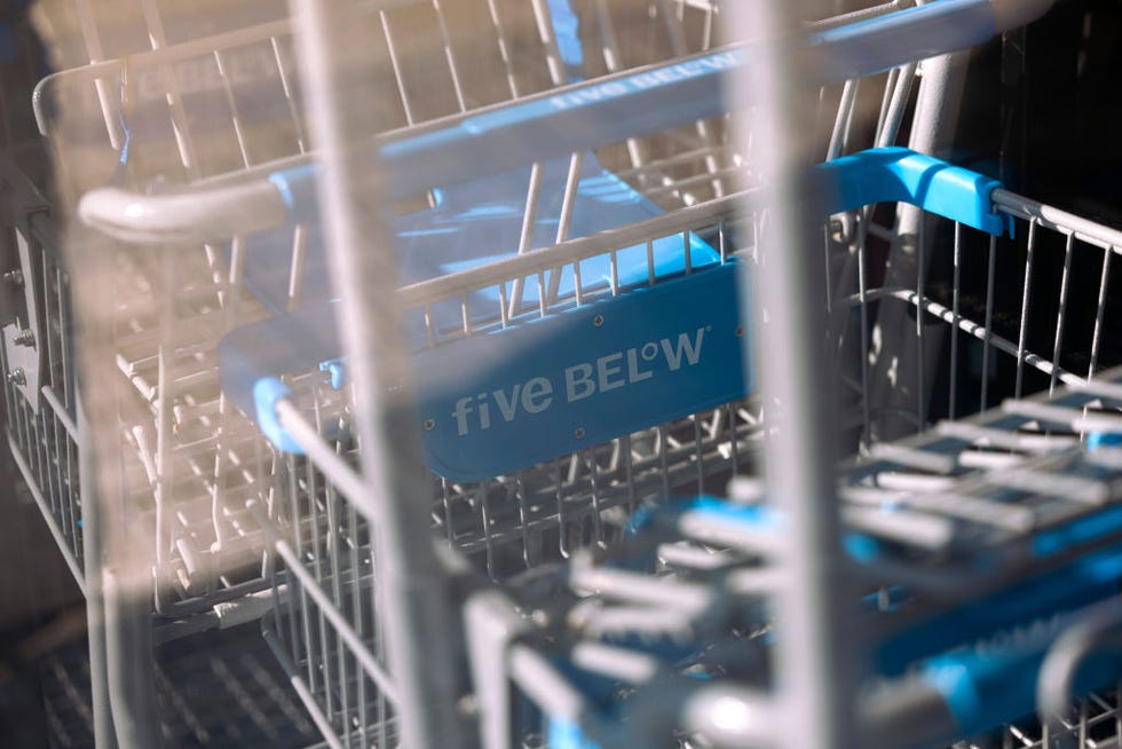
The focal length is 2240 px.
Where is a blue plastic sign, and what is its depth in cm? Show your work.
Position in the image: (582, 376)
Edge pixels: (426, 428), (740, 323)
Apparent size = sqrt((740 - 426)**2 + (428 - 323)**2) = 331 px
Physical size ~ 19.0 cm
Distance from the camera = focal length * physical size / apparent size = 2240 * 19.0 / 331 = 128.6 cm
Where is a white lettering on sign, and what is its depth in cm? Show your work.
Position in the image: (579, 381)
Edge pixels: (453, 420), (703, 343)
Apparent size = sqrt((703 - 453)**2 + (420 - 343)**2) = 262 px
Physical size ~ 15.0 cm
Distance from the camera = focal length * physical size / apparent size = 2240 * 15.0 / 262 = 128.2 cm
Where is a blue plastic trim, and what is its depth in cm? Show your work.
Position in the image: (907, 186)
Edge pixels: (815, 172), (1008, 218)
Apparent size = sqrt((1008 - 815)**2 + (218 - 172)**2) = 198 px
Physical size ~ 11.5 cm
Distance from the camera = focal length * physical size / apparent size = 2240 * 11.5 / 198 = 130.1 cm
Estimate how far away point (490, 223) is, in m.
1.520
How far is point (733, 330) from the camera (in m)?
1.316
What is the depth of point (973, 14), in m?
1.212
